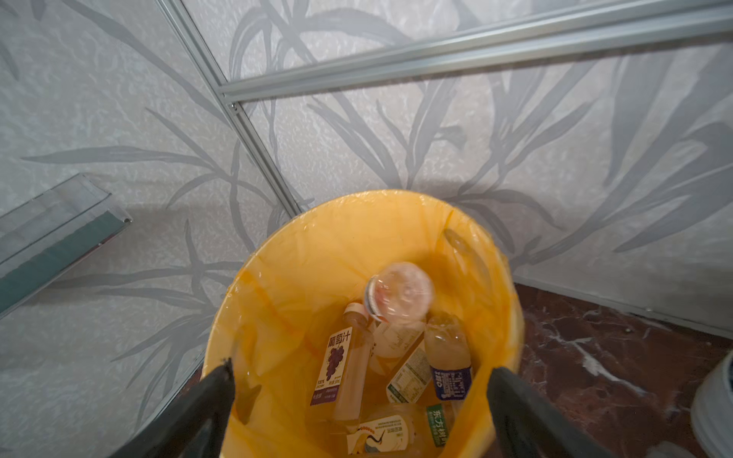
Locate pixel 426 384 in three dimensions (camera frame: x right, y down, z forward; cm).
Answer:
(10.0, 20.8, 37.2)

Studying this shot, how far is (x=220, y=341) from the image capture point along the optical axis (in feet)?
0.773

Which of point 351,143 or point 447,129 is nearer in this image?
point 447,129

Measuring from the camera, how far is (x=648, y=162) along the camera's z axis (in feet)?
0.965

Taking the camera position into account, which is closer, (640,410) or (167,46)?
(640,410)

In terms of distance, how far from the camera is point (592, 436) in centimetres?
32.8

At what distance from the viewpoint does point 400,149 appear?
1.520ft

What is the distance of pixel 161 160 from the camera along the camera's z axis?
1.755 feet

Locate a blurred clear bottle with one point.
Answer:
[398,292]

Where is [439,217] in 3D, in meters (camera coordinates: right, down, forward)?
(0.086, -0.013, 0.267)

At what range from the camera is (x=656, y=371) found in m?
0.349

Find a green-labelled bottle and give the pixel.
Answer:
[439,424]

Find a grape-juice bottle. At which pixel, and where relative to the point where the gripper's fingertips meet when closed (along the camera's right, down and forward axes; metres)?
[341,364], offset (-0.018, 0.106, 0.229)

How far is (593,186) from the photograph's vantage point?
34.1 cm

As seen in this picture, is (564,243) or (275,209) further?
(275,209)

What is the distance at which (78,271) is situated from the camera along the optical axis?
0.465 metres

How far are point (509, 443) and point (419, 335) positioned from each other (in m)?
0.337

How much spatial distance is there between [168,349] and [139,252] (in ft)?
0.767

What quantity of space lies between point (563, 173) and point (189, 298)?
2.547 ft

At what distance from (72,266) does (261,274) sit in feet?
1.069

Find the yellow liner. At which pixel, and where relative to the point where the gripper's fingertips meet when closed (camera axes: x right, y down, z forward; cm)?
(316,258), offset (-5.3, -1.6, 25.3)
